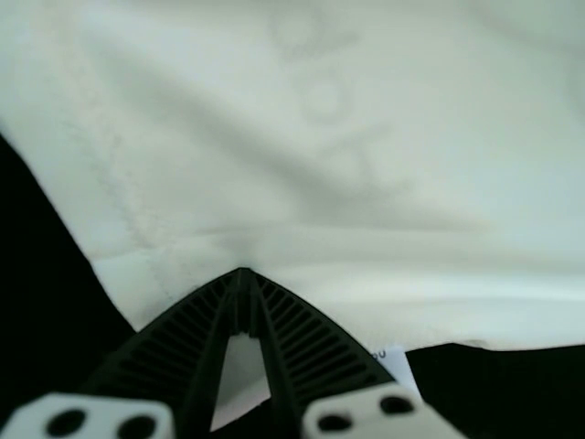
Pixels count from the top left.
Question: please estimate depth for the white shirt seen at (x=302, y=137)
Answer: Maybe 14.5 centimetres.

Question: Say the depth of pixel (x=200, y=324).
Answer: Pixel (x=200, y=324) sits about 11.3 centimetres away.

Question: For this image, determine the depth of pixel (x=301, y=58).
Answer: Pixel (x=301, y=58) sits about 14.3 centimetres away.

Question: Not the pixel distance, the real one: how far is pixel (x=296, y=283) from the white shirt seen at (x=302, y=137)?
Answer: It comes to 5.3 centimetres.

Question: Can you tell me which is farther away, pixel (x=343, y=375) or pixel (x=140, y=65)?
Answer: It would be pixel (x=140, y=65).

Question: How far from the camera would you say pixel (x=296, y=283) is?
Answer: Roughly 15.3 centimetres from the viewpoint.

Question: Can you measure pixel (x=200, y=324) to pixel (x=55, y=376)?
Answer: approx 6.3 centimetres

